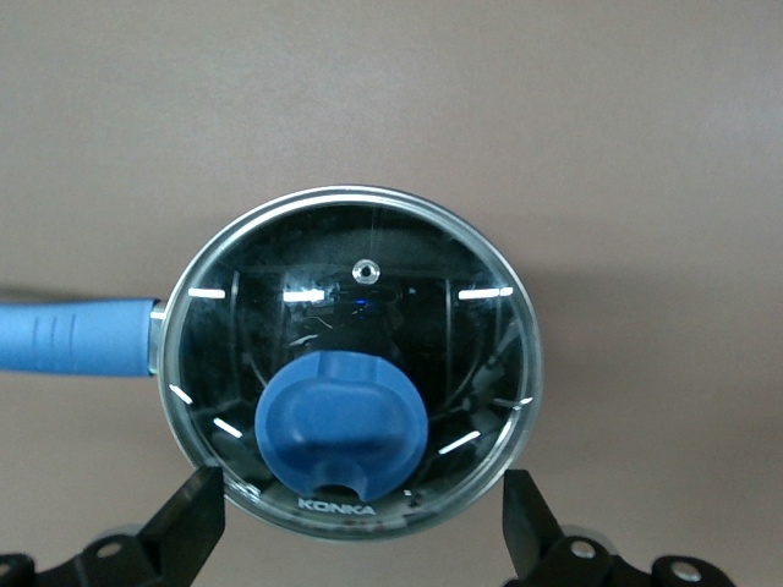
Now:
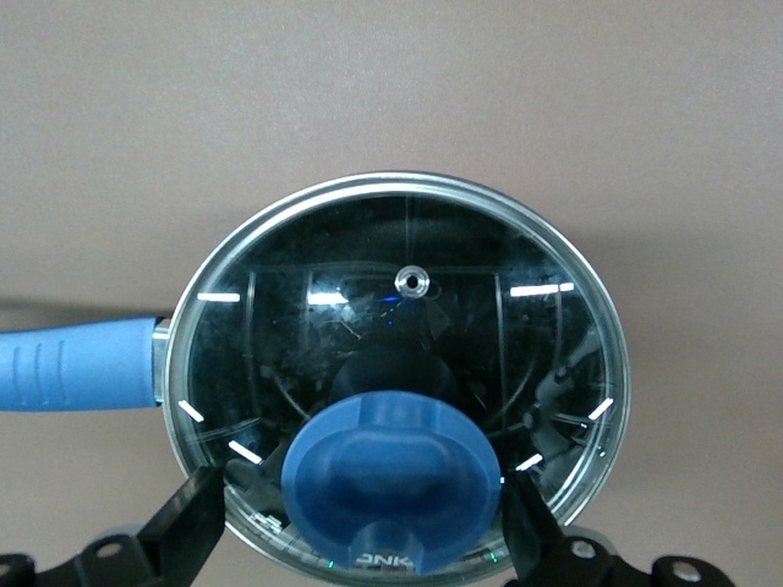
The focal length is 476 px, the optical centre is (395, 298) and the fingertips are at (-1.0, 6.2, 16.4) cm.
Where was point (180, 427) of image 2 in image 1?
[173, 406]
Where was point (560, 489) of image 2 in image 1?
[489, 455]
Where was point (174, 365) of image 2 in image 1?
[168, 346]
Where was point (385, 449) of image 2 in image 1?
[339, 398]
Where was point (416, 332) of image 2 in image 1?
[377, 326]
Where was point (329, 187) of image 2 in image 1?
[303, 195]
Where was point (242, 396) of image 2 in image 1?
[226, 380]
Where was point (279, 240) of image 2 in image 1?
[261, 236]
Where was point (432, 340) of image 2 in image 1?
[390, 333]
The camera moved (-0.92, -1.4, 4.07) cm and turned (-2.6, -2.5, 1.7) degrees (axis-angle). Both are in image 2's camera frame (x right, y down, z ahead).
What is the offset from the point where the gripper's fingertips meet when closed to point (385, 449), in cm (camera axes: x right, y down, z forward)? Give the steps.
In image 1: (339, 398)
Lens distortion: small
With the camera's turn undone = (339, 398) rotated by (2.6, 2.5, -1.7) degrees = (363, 377)
Shift in y = 377 − 449 = -72 px
Pixels from centre = 377 − 298 = 79 px
Depth = (focal length × move down − pixels from centre × move ahead) ÷ shift = (476 × (-1.4) − 79 × 4.07) ÷ (-72) = (-666.4 − 321.53) ÷ (-72) = -987.93 ÷ (-72) = 13.7 cm
Right of the camera = (x − centre x) × depth ÷ focal length = (385 − 395) × 13.7 ÷ 476 = -0.3 cm
Down from the camera = (y − centre y) × depth ÷ focal length = (449 − 298) × 13.7 ÷ 476 = 4.3 cm
From the fingertips = (right, down, depth) − fingertips = (-0.3, 4.3, 13.7) − (-1.0, 6.2, 16.4) = (0.7, -1.9, -2.7) cm
Between the fingers? no
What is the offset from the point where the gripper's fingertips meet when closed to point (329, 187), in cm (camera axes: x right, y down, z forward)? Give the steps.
In image 1: (303, 195)
Lens distortion: small, but the parallax is too slight for a reliable depth
Depth ≈ 15.4 cm
Right of the camera = (x − centre x) × depth ÷ focal length = (329 − 395) × 15.4 ÷ 476 = -2.1 cm
Down from the camera = (y − centre y) × depth ÷ focal length = (187 − 298) × 15.4 ÷ 476 = -3.6 cm
From the fingertips = (right, down, depth) − fingertips = (-2.1, -3.6, 15.4) − (-1.0, 6.2, 16.4) = (-1.1, -9.8, -1.0) cm
Between the fingers? no
